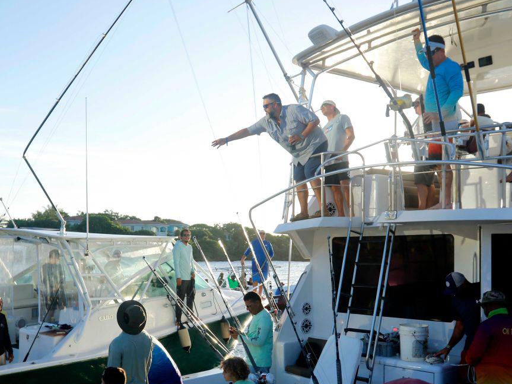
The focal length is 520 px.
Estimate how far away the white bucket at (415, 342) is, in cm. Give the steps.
Opposite edges: (413, 323), (413, 361)
Actual size: about 35.7 cm
Size in pixels = 361 - 323 = 38 px
Depth = focal length * actual size / size in pixels = 520 * 35.7 / 38 = 488.5 cm
